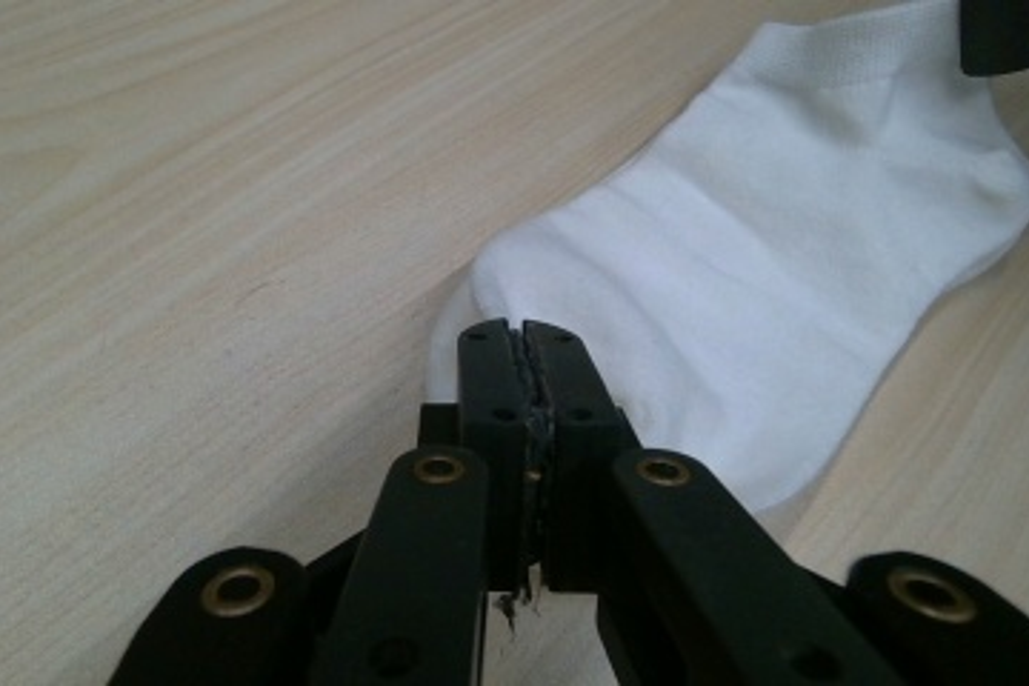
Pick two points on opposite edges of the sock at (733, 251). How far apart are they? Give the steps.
Real span ≈ 8.8 cm
Edge pixels: (649, 145), (860, 412)
Span in the image = √((860 − 649)² + (412 − 145)²) = 340 px
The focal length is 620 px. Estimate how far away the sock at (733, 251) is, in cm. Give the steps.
Depth = focal length × real span ÷ span in the image = 620 × 8.8 ÷ 340 = 16.0 cm
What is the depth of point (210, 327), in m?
0.13
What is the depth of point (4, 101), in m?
0.15
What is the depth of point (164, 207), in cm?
14.7
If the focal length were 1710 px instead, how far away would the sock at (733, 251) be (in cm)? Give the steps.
Depth = focal length × real span ÷ span in the image = 1710 × 8.8 ÷ 340 = 44.3 cm
